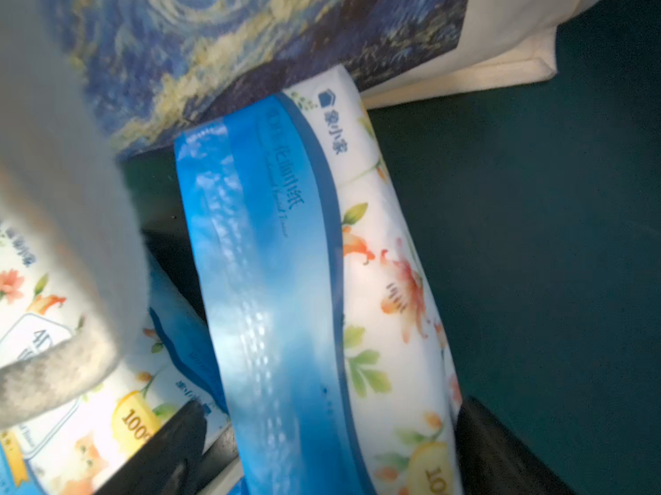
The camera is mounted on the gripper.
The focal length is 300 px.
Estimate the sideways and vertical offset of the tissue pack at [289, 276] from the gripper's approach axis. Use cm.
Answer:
1.0 centimeters to the left, then 4.5 centimeters up
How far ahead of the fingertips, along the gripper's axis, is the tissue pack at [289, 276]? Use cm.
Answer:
1.1 centimeters
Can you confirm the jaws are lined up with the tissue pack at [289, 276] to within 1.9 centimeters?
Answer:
nope
